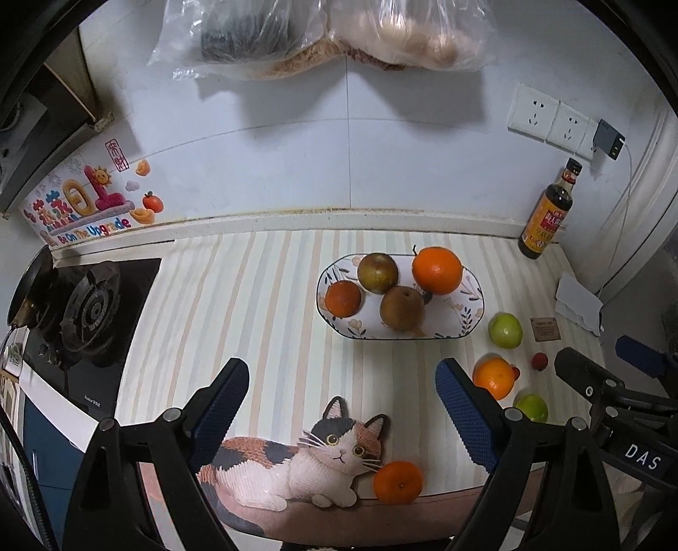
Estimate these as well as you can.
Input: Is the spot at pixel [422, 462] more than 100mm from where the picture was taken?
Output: Yes.
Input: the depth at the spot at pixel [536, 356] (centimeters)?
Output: About 32.8cm.
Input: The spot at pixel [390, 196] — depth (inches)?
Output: About 17.8in.
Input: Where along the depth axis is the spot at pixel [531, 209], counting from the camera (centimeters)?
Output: About 43.0cm.
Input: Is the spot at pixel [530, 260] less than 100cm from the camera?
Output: Yes.
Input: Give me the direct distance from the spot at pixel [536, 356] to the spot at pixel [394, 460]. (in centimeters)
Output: About 28.0cm.
